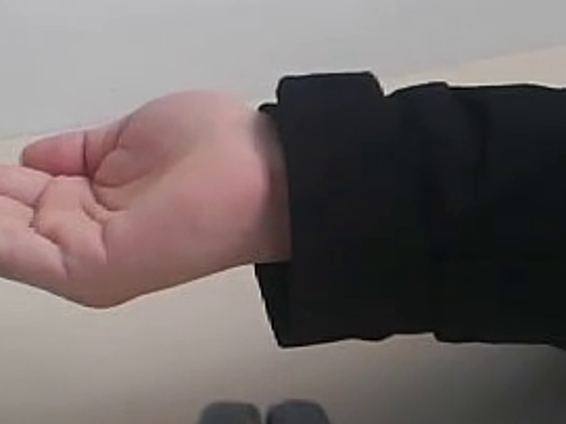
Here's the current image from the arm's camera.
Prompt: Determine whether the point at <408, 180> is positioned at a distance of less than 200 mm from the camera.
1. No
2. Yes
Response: 1

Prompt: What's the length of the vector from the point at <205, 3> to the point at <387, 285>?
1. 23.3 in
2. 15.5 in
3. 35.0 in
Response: 2

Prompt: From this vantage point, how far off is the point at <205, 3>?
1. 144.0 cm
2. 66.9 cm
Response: 2

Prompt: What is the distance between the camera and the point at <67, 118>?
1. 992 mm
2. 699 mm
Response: 2

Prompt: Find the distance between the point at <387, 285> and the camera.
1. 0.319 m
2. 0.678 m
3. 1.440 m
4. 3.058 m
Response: 1

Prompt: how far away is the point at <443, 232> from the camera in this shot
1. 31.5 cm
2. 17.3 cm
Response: 1

